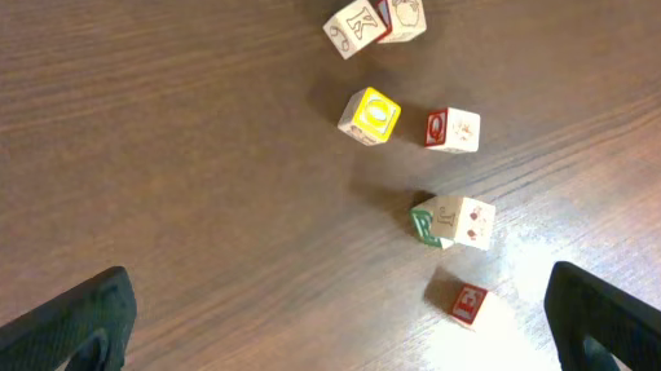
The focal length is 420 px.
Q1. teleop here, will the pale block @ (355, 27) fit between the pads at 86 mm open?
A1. yes

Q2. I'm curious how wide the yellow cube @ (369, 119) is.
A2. ~37 mm

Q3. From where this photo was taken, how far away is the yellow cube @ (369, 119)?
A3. ~298 mm

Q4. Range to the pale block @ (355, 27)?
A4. ~303 mm

